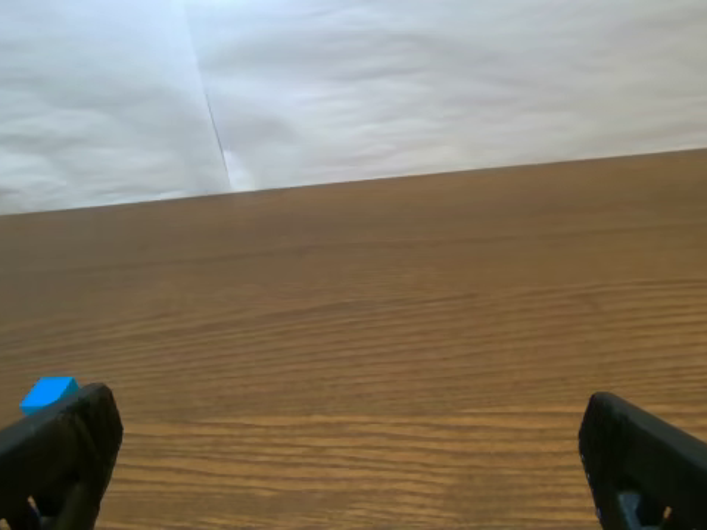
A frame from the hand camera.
1. In which lateral direction, left or right, does the small blue block sit relative to the gripper?
left
